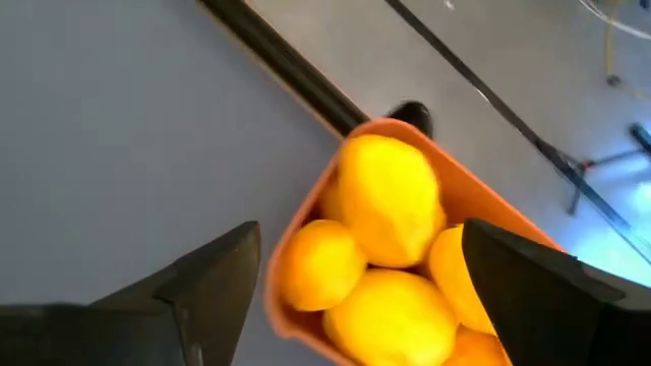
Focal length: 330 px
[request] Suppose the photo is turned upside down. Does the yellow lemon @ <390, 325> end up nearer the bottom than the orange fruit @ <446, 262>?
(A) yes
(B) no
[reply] B
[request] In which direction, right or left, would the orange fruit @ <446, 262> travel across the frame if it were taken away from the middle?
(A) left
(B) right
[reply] B
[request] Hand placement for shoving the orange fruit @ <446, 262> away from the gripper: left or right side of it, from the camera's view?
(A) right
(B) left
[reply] B
